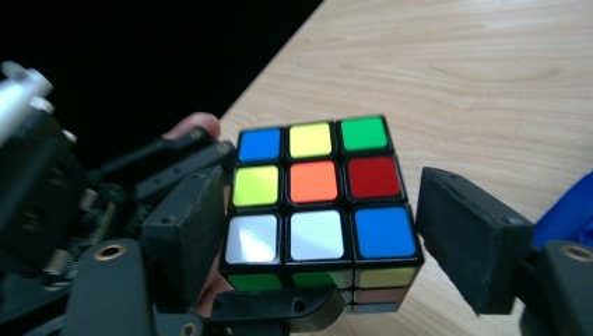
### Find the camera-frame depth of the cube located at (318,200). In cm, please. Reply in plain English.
I'd say 10.2cm.

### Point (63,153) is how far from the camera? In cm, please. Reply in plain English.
Roughly 11.0cm from the viewpoint.

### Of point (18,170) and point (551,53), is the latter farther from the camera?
Yes

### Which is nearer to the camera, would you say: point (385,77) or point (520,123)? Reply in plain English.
Point (520,123), it seems.

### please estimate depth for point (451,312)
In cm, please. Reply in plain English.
Roughly 17.0cm from the viewpoint.

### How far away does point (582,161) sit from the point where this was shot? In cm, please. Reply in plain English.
I'd say 18.0cm.

